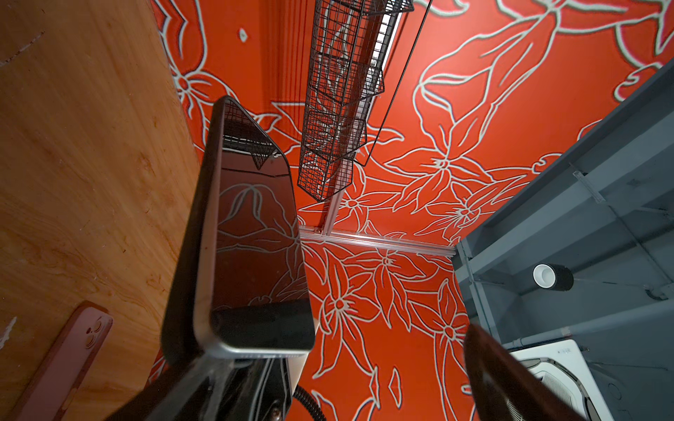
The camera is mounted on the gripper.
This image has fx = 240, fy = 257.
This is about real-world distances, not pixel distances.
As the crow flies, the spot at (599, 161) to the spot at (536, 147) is 1862mm.
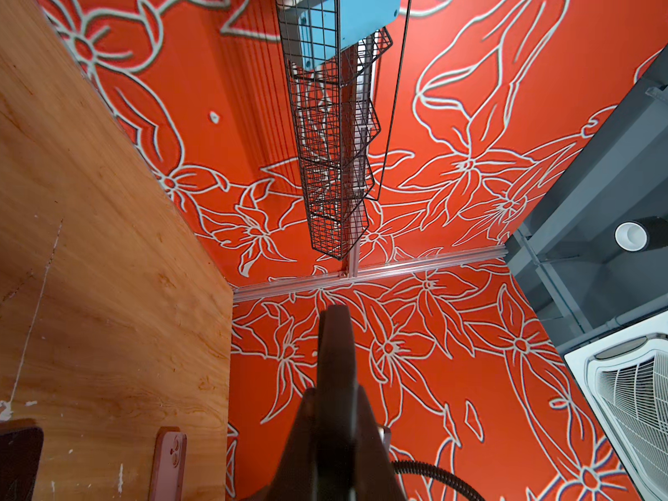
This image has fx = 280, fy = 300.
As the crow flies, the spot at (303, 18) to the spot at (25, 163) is 303mm.
